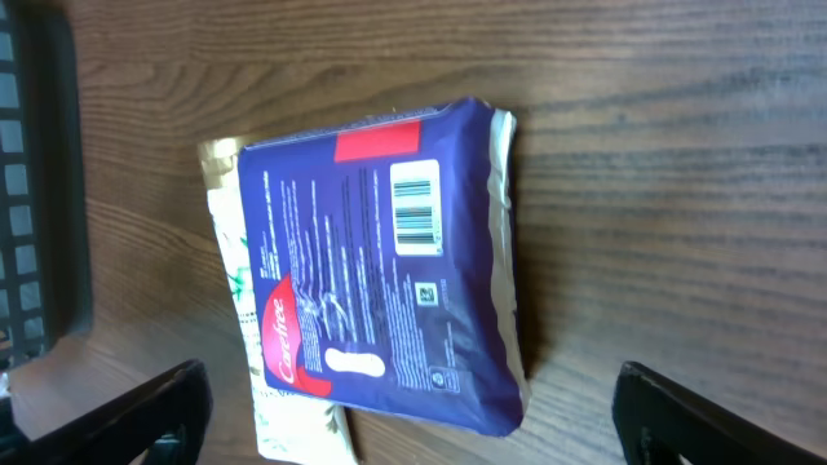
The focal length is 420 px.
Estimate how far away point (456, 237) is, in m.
0.142
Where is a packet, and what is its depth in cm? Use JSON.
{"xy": [377, 204], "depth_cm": 15.5}
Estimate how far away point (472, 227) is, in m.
0.145
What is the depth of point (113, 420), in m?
0.066
